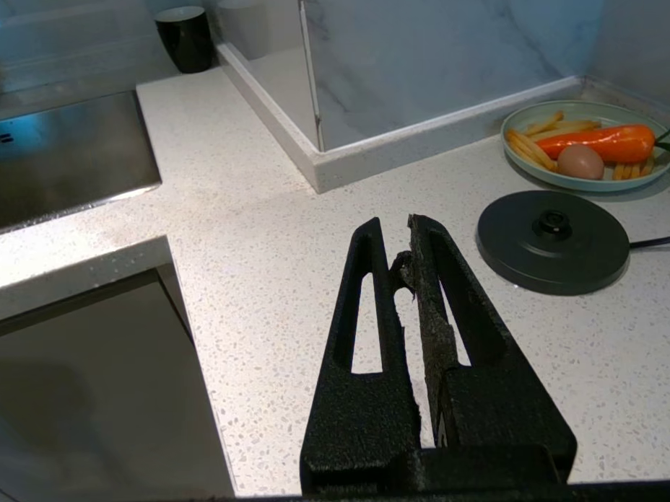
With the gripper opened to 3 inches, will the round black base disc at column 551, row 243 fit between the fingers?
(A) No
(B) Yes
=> A
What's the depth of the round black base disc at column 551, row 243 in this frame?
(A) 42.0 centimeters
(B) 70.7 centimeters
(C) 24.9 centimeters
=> A
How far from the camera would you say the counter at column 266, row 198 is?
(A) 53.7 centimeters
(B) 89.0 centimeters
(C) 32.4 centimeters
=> A
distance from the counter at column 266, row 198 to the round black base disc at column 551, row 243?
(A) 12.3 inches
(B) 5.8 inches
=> A
